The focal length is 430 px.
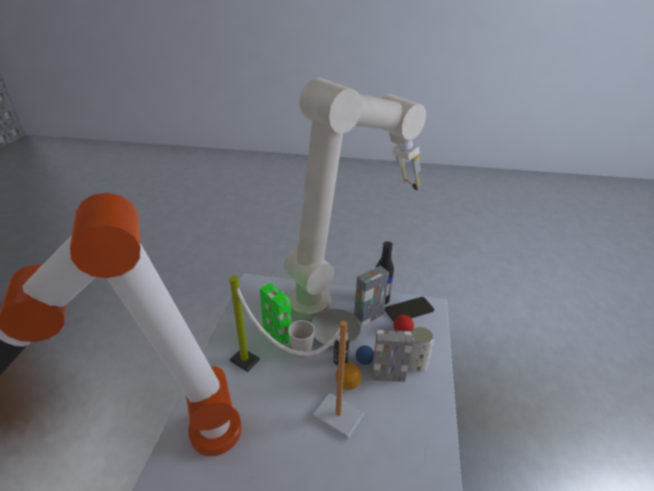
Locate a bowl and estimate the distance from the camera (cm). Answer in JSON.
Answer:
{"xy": [331, 324], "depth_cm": 137.6}

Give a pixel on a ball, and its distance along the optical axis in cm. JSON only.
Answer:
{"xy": [365, 354], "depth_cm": 122.3}

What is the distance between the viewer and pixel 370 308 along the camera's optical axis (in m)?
1.35

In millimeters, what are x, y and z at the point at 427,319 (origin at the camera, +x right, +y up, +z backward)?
(325, -240, -1408)

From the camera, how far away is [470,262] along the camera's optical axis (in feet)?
8.71

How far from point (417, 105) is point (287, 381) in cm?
88.1

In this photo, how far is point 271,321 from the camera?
128.8 cm

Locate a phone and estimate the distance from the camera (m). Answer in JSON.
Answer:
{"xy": [409, 308], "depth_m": 1.434}

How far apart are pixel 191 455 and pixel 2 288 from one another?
2004 mm

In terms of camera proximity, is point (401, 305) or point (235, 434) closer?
point (235, 434)

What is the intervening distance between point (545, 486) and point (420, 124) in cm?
136.8

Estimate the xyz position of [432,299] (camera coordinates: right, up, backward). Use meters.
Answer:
(0.359, -0.186, -1.484)

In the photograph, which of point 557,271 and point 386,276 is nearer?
point 386,276

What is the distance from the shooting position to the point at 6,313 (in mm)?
720

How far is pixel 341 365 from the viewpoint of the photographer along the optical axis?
98.8 cm

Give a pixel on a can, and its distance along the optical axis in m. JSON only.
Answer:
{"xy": [420, 349], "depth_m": 1.176}

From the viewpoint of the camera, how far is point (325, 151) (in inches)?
44.36

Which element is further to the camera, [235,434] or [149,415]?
[149,415]

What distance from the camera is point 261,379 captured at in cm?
120.7

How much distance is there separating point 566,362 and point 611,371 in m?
0.19

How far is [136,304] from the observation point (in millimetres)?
741
